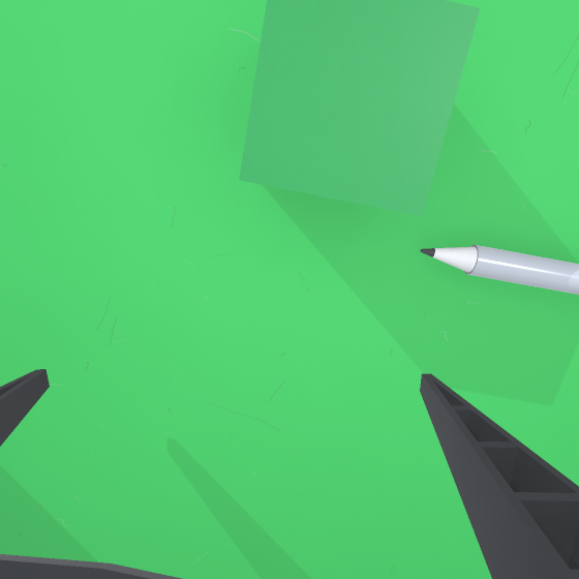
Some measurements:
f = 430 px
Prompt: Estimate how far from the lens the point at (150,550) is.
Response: 0.162 meters.

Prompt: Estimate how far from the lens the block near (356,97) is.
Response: 0.083 meters.

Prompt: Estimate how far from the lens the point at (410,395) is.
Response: 0.144 meters.

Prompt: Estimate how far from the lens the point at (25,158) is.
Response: 0.123 meters.

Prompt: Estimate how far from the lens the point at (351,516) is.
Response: 0.158 meters.

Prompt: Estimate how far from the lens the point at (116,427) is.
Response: 0.148 meters.

